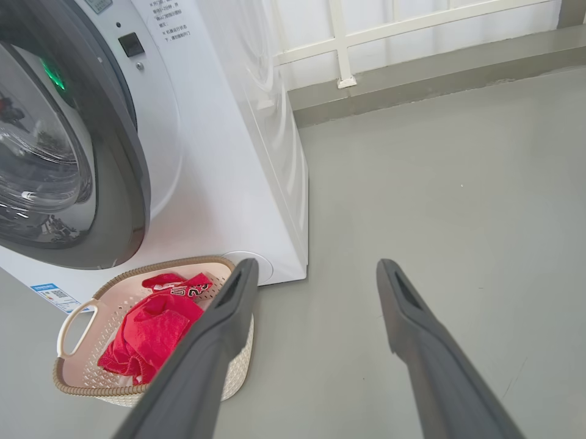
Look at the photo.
Query: Would you say the low grey kerb @ (436, 60) is behind the white washing machine @ (234, 152), depth-wise, from the camera's view? Answer yes or no.
Result: Yes
Query: Between the surface at (268, 149) and the surface at (538, 208), what's closest to the camera?
Result: The surface at (268, 149)
Query: I'm checking: the surface at (26, 188) further than 23 cm from the camera? Answer yes or no.
Result: Yes
Query: From the white washing machine @ (234, 152), how far is the low grey kerb @ (436, 60)?
Result: 114.5 cm
Query: how far away is the surface at (58, 324) from the camera in this shot
Result: 74.4 cm
